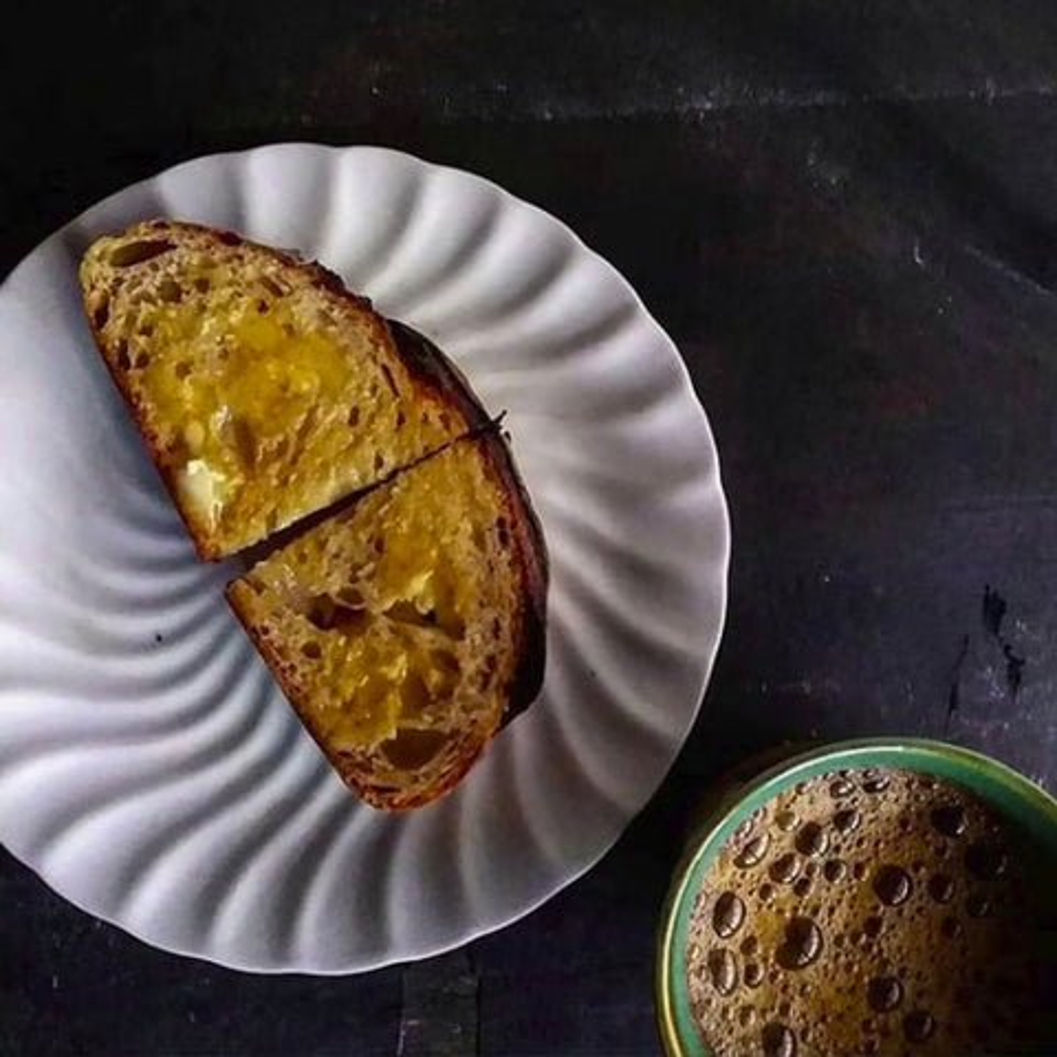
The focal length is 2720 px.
A grasp on the sourdough slice at pixel column 258, row 379 requires a jaw opening of about 0.07 m.
Relative to the camera, the sourdough slice at pixel column 258, row 379 sits at a depth of 0.70 m.
